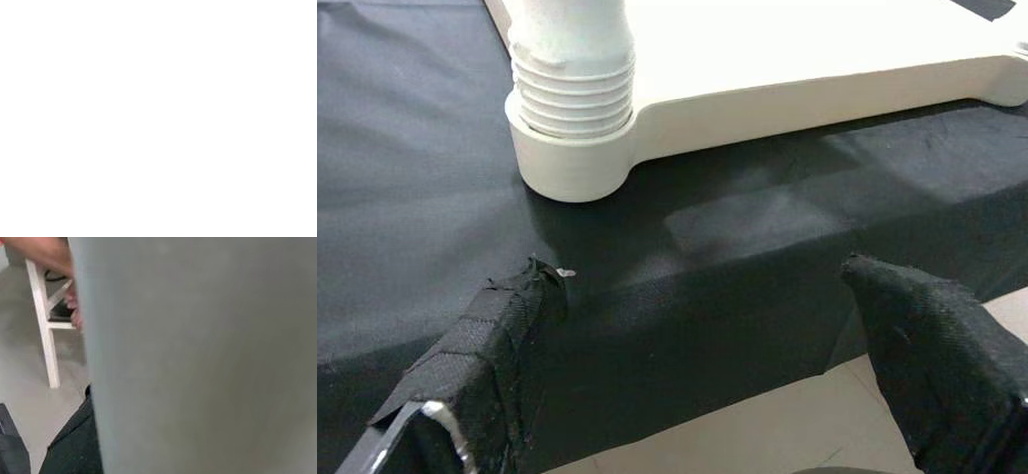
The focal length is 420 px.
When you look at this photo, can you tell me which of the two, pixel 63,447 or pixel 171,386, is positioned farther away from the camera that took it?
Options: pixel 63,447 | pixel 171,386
pixel 63,447
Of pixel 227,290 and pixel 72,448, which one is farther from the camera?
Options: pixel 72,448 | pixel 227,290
pixel 72,448
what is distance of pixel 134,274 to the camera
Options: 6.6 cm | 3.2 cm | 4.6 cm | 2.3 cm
4.6 cm
